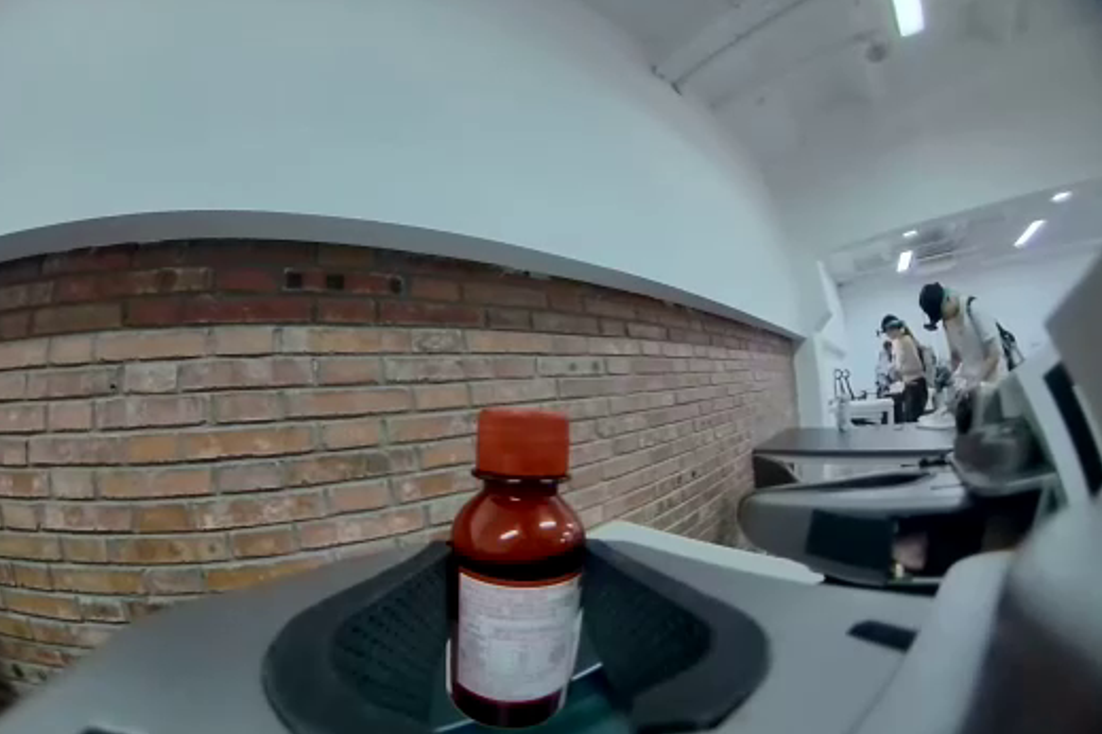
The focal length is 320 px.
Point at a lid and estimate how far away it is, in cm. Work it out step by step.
Pixel: (517, 440)
Edge pixels: (479, 441), (568, 445)
Size in the image = √((568 - 479)² + (445 - 441)²) = 89 px
Physical size ≈ 2.7 cm
Depth = focal length × physical size / size in the image = 320 × 2.7 / 89 = 9.7 cm
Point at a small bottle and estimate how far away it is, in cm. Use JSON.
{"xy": [517, 539], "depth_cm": 8.5}
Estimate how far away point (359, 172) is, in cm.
46.4
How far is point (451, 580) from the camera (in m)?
0.090
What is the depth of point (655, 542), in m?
0.701
